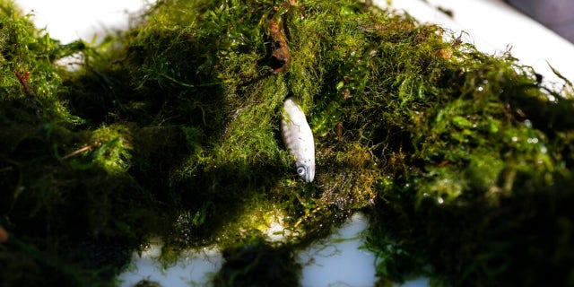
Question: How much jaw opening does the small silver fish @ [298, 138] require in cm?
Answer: 1.2

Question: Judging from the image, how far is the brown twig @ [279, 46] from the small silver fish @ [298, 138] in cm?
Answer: 4.2

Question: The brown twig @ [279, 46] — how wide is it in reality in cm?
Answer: 0.7

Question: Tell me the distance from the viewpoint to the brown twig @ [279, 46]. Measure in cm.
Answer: 30.3

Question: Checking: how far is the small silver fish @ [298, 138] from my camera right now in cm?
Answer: 29.4

